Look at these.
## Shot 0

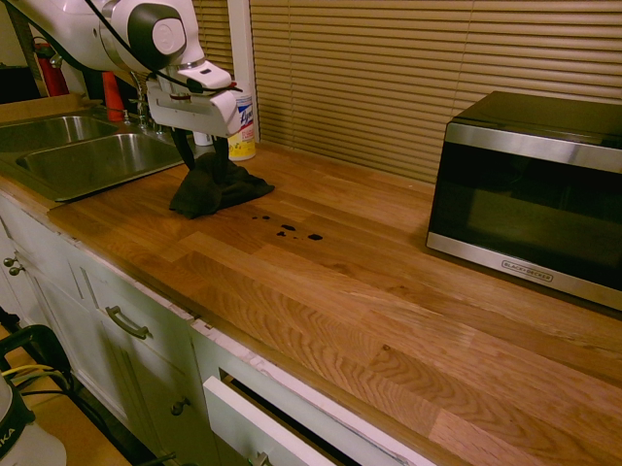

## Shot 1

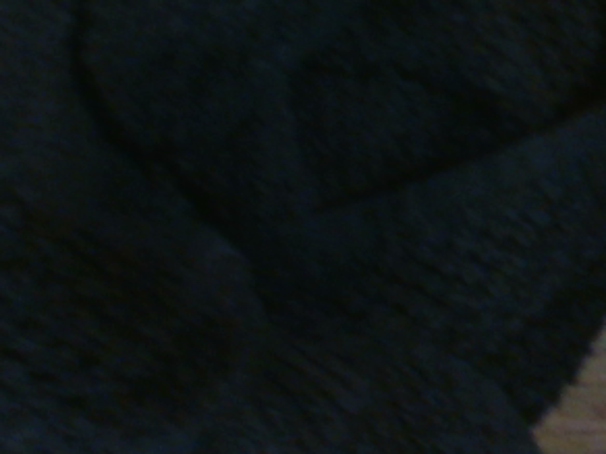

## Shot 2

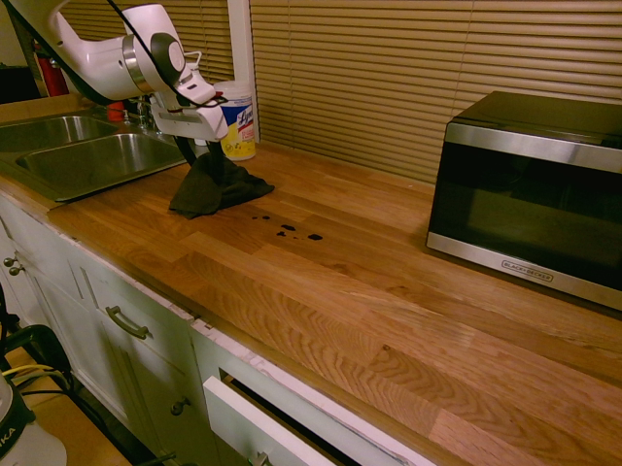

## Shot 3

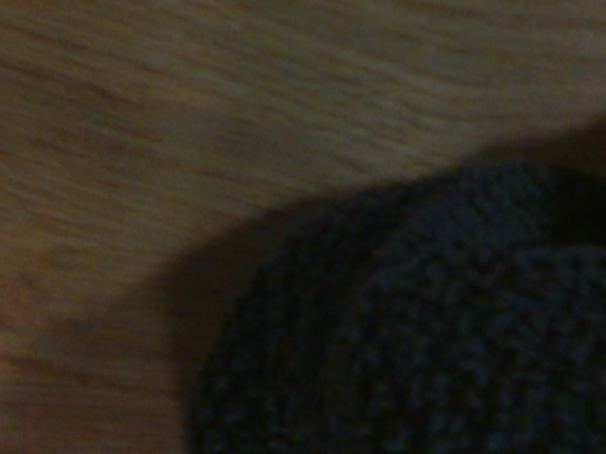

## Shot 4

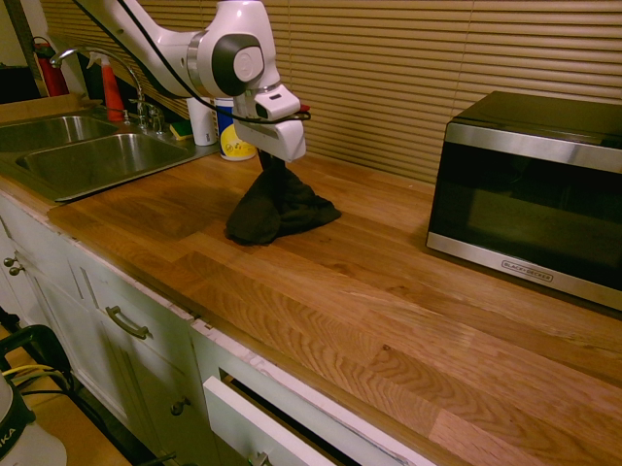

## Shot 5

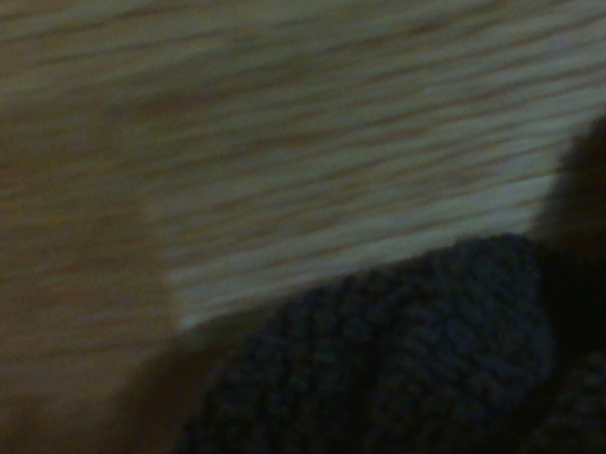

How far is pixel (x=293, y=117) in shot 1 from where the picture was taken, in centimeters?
24 cm.

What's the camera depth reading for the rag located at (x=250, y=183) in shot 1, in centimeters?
24 cm.

